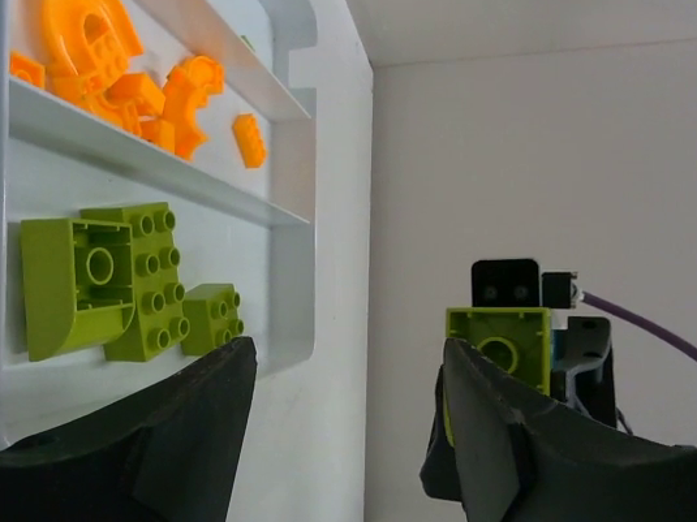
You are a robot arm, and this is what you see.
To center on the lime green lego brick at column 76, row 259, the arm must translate left.
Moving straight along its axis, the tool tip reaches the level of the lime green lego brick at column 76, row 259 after 35 mm.
